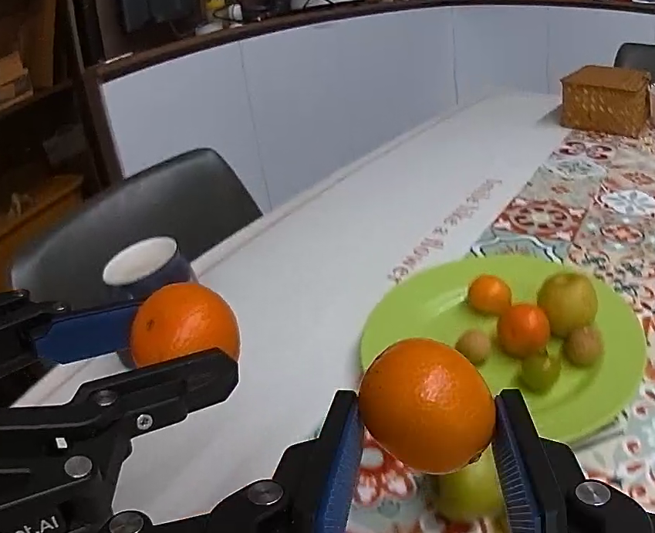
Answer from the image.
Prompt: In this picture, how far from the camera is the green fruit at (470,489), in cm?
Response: Approx. 21.7 centimeters

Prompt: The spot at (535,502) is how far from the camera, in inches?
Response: Approx. 2.8 inches

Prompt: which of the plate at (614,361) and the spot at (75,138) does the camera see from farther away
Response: The spot at (75,138)

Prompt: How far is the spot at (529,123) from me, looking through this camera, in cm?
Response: Approx. 83.9 centimeters

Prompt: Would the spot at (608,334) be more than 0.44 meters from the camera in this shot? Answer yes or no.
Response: No

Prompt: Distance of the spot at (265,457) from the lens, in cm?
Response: Approx. 31.1 centimeters

